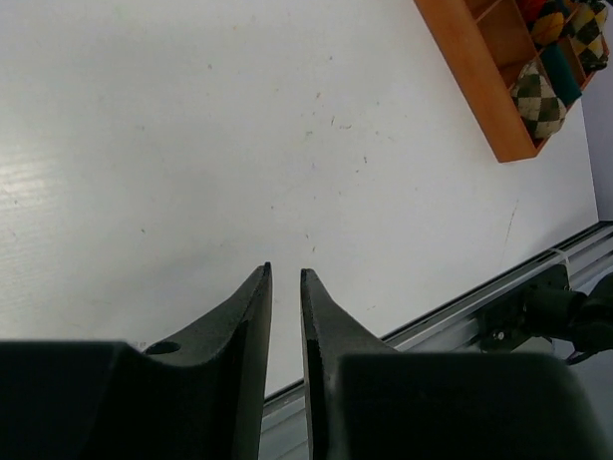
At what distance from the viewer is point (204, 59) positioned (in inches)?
12.26

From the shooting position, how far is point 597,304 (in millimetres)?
416

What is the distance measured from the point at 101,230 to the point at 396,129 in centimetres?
30.1

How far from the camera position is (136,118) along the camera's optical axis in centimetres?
28.5

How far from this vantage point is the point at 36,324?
0.252m

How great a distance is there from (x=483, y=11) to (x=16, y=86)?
1.509 feet

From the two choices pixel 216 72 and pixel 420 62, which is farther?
pixel 420 62

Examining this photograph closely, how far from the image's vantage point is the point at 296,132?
0.354m

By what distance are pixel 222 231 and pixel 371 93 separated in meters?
0.212

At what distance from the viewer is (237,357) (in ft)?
0.241

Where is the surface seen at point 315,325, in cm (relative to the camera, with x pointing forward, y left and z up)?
(8.9, -0.2, -2.2)

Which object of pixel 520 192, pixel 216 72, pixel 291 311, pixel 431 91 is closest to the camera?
pixel 216 72

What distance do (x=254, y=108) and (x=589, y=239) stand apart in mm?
591

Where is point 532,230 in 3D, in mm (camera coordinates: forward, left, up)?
(547, -317, -1)

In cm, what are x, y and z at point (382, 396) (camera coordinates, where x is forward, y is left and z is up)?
(3.1, -0.6, -1.3)

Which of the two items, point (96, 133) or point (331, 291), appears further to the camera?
point (331, 291)

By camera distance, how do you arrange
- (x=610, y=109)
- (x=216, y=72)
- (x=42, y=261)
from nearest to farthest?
(x=42, y=261), (x=216, y=72), (x=610, y=109)

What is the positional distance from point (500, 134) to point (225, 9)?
0.349 m

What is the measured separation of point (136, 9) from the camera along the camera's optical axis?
0.937 feet

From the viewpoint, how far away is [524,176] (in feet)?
1.763

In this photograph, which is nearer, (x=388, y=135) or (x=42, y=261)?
(x=42, y=261)

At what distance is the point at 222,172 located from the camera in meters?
0.318

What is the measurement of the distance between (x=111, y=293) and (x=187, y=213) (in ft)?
0.264
